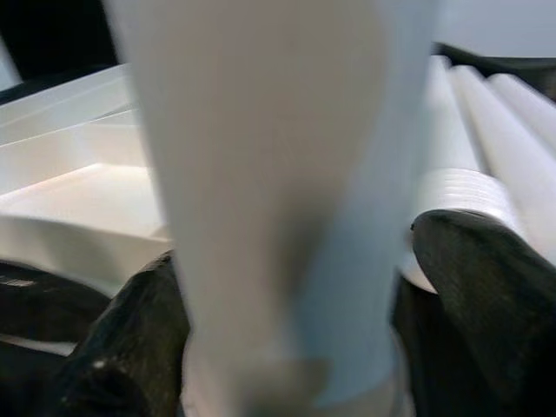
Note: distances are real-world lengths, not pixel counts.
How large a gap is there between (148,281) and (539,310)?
2.79 inches

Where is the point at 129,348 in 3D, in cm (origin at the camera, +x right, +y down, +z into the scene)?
(-2.6, 2.6, 6.2)

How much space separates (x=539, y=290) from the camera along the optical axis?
0.061m

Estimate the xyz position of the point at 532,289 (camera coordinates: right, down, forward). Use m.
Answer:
(0.045, 0.015, 0.062)

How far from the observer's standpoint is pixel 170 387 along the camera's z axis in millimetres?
69

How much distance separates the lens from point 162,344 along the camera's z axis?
7.0cm

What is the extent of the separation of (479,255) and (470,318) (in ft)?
0.047

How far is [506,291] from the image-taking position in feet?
0.217

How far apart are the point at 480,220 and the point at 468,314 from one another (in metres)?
0.020

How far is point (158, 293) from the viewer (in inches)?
2.82

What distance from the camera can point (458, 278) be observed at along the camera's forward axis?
7.4cm

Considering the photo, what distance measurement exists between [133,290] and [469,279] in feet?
0.224

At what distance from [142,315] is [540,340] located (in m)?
0.069

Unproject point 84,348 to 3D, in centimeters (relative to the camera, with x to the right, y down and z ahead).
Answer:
(-3.1, 2.3, 5.6)

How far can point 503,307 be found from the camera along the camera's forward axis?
6.6 cm

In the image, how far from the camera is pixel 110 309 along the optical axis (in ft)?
0.214

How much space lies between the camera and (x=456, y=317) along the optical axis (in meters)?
0.078
